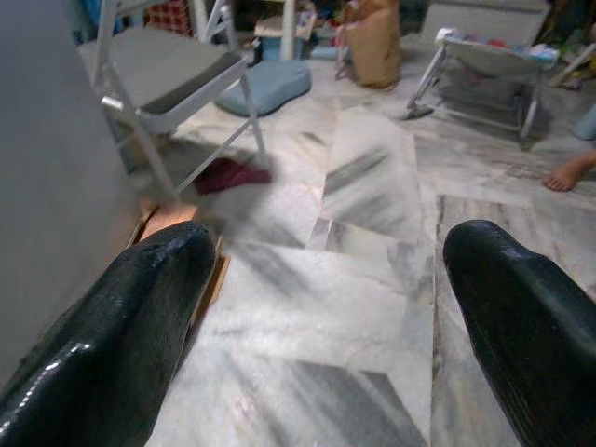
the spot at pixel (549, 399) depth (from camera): 6.4 centimeters
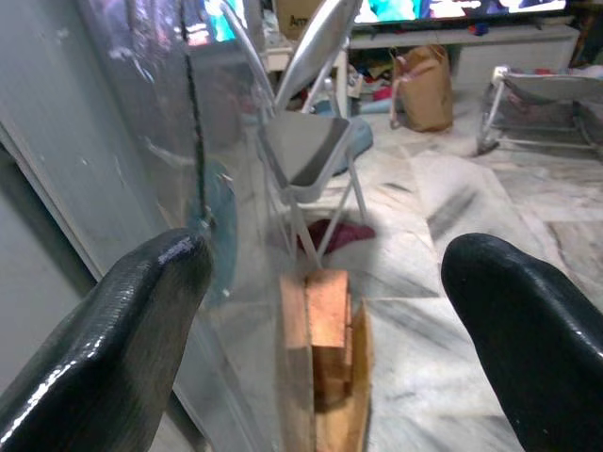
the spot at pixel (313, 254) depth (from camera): 90.4 centimeters
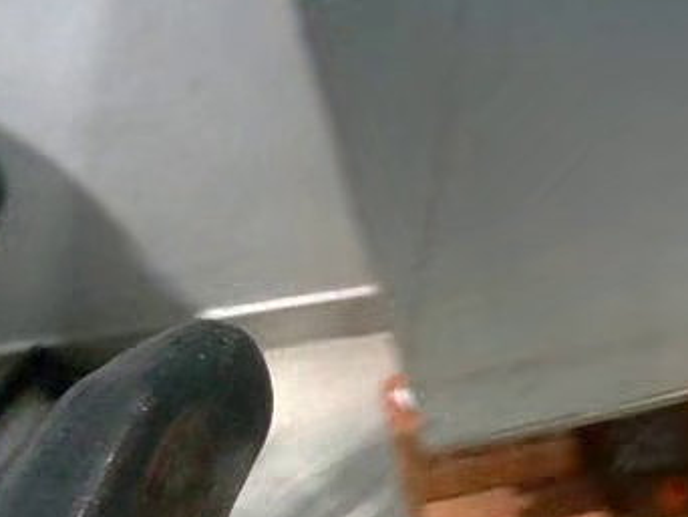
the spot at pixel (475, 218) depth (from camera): 65.5 centimeters
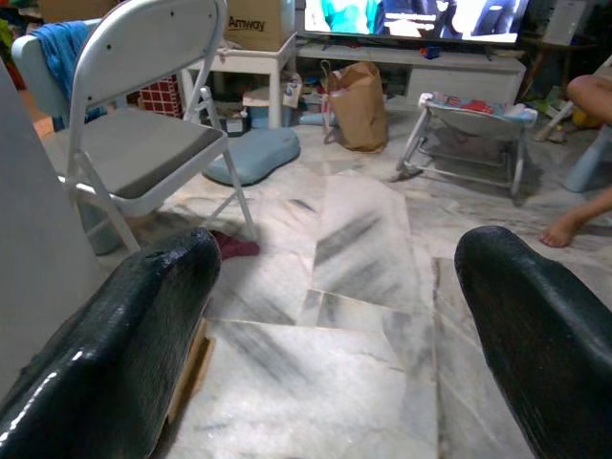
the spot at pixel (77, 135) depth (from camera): 69.3 centimeters
